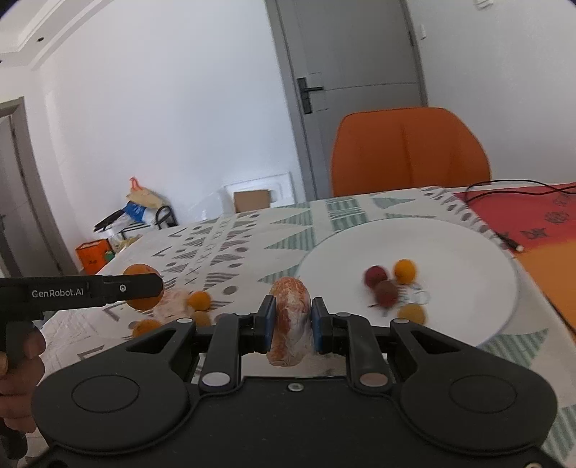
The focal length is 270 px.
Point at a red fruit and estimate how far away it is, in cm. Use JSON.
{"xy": [374, 275], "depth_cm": 24.6}
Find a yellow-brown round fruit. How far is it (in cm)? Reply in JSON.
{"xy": [405, 269], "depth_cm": 24.2}
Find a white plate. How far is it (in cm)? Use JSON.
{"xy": [467, 282], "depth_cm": 21.7}
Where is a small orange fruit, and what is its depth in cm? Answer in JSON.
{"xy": [201, 301], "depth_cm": 27.9}
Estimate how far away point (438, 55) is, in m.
1.039
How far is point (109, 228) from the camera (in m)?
1.734
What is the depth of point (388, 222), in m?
0.307
